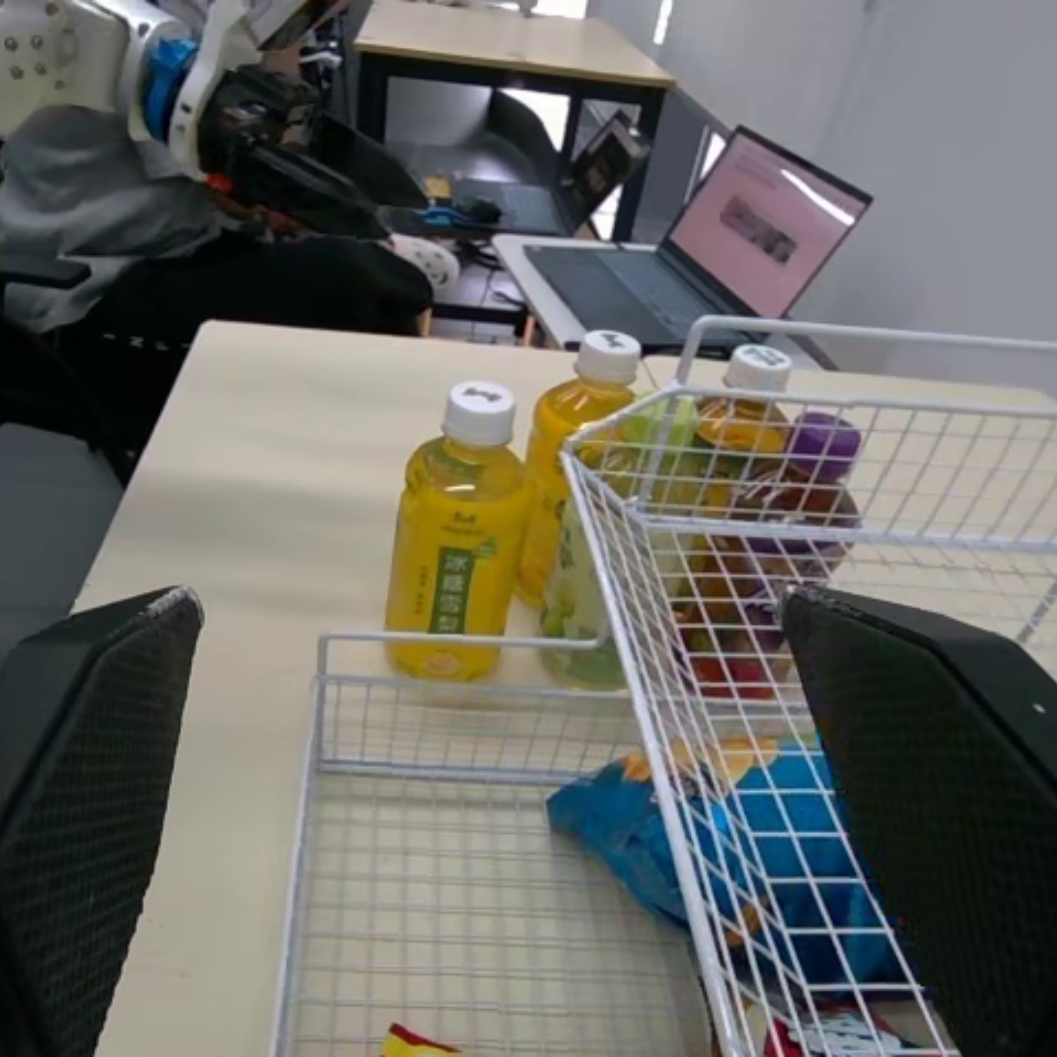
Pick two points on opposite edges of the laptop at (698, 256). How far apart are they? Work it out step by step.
Real size: about 33.7 cm
Edge pixels: (581, 323), (836, 178)
Apparent size = sqrt((836 - 581)^2 + (323 - 178)^2) = 293 px
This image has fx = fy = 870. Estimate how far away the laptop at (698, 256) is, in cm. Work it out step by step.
Distance from the camera = focal length * real size / apparent size = 870 * 33.7 / 293 = 100.1 cm
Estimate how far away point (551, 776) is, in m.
0.379
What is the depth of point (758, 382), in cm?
40.2
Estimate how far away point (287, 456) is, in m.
0.568
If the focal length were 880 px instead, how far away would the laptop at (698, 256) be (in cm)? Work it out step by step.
Distance from the camera = focal length * real size / apparent size = 880 * 33.7 / 293 = 101.2 cm
